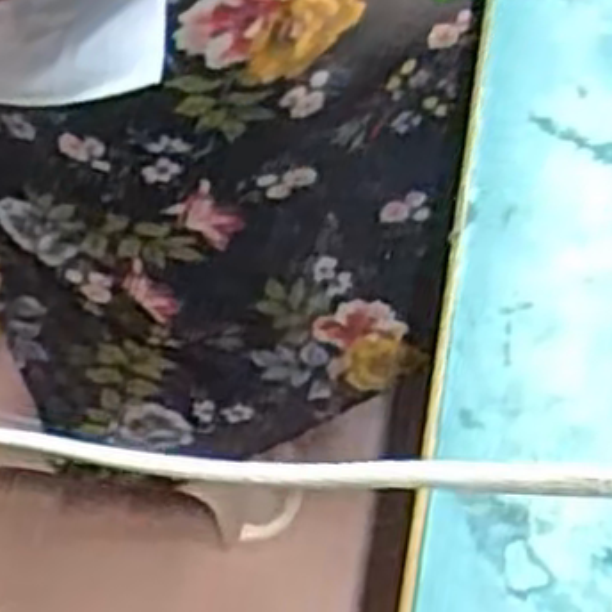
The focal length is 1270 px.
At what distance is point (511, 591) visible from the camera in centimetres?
36.3

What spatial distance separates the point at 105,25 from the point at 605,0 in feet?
1.16

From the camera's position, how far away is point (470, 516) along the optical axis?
37.8cm

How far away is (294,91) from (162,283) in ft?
0.71

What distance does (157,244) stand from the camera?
36.23 inches

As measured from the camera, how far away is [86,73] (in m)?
0.79

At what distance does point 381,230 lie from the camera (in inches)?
35.90

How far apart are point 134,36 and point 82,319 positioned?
0.936 feet

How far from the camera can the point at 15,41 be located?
78.7cm

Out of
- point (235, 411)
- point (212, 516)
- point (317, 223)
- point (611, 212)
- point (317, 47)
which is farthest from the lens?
point (212, 516)

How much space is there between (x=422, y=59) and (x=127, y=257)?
0.27m

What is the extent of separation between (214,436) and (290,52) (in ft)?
1.33

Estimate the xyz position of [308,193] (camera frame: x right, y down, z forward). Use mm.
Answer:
(2, -78, 881)

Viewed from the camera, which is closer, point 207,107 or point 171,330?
point 207,107

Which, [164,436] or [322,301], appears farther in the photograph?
[164,436]

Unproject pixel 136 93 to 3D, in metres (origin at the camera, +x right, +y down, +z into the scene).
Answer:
(-0.106, -0.132, 0.789)

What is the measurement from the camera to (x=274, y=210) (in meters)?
0.90

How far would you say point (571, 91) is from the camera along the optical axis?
49.0 cm

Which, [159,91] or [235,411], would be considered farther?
[235,411]

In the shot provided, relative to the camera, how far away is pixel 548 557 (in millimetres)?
370

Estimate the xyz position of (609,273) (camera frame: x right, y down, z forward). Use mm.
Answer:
(103, -11, 433)

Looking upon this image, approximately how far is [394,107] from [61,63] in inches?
8.43

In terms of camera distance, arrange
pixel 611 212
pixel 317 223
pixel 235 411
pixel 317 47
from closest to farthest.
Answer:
pixel 611 212 < pixel 317 47 < pixel 317 223 < pixel 235 411
